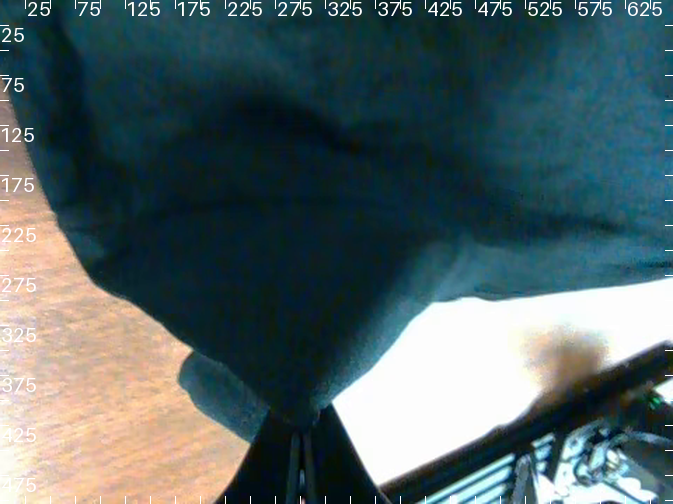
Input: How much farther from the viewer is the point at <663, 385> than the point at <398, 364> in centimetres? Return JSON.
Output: {"value_cm": 15.2}
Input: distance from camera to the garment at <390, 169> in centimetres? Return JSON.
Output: {"value_cm": 22.1}
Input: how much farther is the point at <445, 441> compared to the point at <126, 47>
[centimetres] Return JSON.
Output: {"value_cm": 20.4}
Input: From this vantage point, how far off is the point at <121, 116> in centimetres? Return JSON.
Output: {"value_cm": 16.4}
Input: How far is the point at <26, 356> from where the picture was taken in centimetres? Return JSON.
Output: {"value_cm": 18.0}
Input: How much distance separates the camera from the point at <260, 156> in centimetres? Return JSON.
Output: {"value_cm": 18.9}
